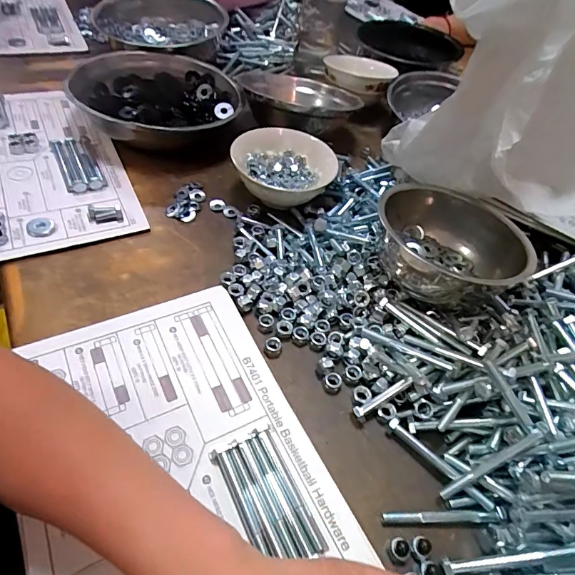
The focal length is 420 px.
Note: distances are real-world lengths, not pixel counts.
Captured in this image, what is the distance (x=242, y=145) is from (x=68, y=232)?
0.878 ft

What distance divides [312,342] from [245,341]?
0.244 feet

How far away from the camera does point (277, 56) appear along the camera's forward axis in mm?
983

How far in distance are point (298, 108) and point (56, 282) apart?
435mm

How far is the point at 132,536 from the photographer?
0.773 feet

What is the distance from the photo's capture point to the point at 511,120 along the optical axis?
287 millimetres

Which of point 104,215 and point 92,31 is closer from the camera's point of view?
point 104,215

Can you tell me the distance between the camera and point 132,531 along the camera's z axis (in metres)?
0.24

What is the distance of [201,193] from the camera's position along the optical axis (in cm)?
60.4

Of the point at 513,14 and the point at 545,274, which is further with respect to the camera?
the point at 545,274

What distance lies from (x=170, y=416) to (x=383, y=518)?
203 mm

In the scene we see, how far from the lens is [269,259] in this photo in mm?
518

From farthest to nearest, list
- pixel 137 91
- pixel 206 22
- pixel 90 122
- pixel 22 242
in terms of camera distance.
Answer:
pixel 206 22, pixel 137 91, pixel 90 122, pixel 22 242

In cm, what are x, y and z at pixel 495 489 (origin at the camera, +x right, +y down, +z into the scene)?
(18.2, 17.7, 36.6)

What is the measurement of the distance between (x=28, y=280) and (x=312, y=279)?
31.9cm

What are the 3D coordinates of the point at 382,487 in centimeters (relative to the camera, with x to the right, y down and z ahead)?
(8.4, 17.8, 37.2)

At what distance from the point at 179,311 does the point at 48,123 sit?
43.9 centimetres

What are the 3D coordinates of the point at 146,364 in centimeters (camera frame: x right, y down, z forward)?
(-13.7, 7.5, 40.5)

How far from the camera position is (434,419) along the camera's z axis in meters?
0.41

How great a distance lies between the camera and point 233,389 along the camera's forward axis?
40.1 centimetres

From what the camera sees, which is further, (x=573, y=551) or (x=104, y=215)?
(x=104, y=215)

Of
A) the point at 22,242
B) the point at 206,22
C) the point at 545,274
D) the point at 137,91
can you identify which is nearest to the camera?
the point at 22,242

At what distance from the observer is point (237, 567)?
0.24 metres
